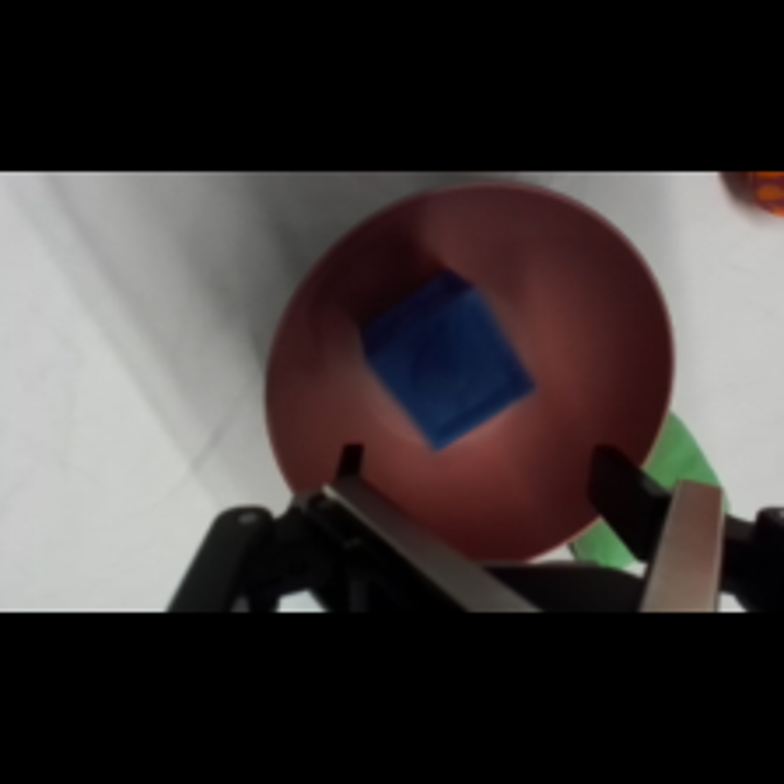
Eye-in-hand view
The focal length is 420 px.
Can I get the width of the blue cube?
1. 2.8 centimeters
2. 5.2 centimeters

2.

How far back from the lens is the blue cube?
1. 18.0 centimeters
2. 34.4 centimeters

1.

